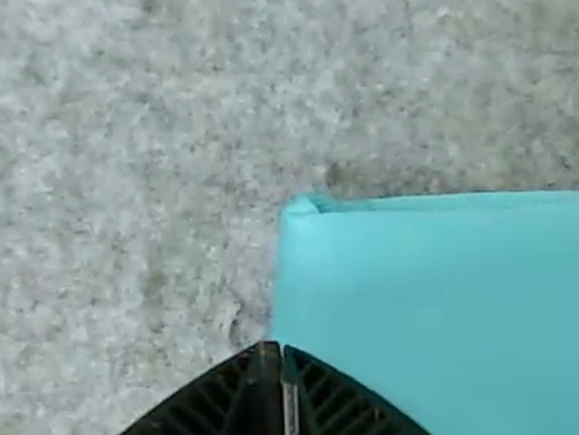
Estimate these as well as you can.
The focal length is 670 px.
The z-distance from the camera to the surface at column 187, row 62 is 14.4 cm.
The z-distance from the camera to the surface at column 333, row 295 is 13.7 cm.
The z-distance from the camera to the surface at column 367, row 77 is 14.6 cm.
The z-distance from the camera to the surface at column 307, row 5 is 14.5 cm.
